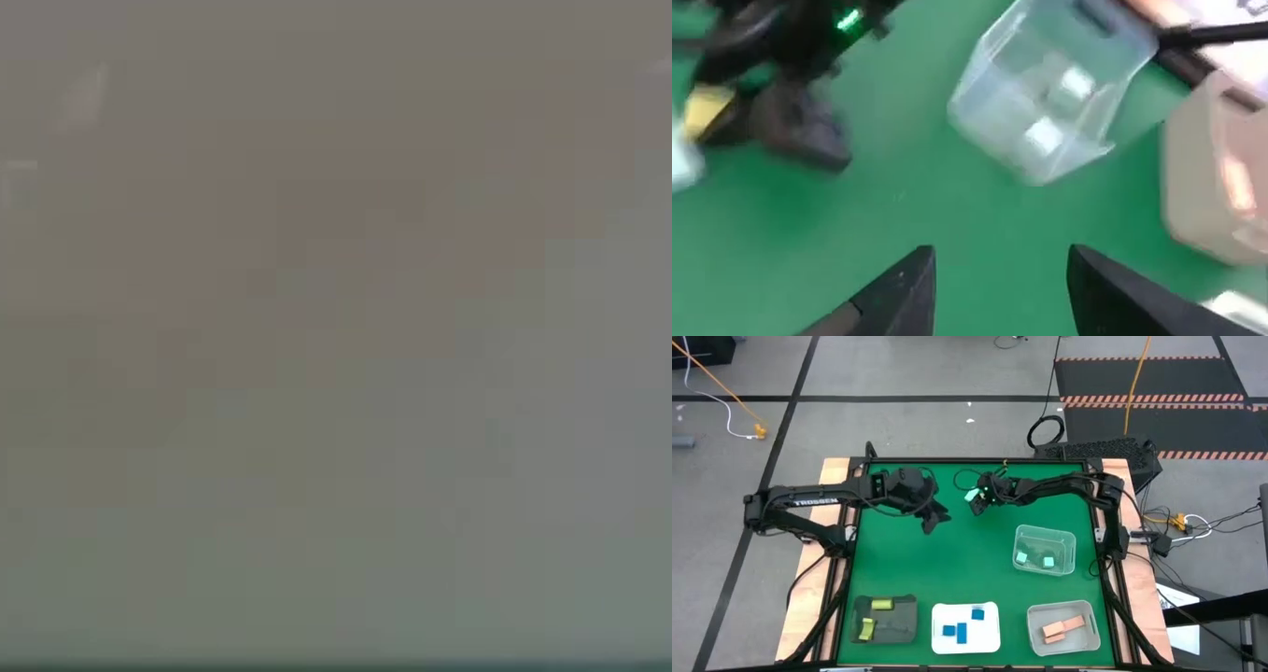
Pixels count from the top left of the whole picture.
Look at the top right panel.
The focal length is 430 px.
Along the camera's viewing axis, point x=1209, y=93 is 49 centimetres out.
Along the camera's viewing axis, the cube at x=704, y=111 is 25 centimetres out.
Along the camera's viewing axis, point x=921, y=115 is 38 centimetres out.
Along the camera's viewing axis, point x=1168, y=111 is 56 centimetres out.
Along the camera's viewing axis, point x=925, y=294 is 8 centimetres out.
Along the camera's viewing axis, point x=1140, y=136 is 51 centimetres out.
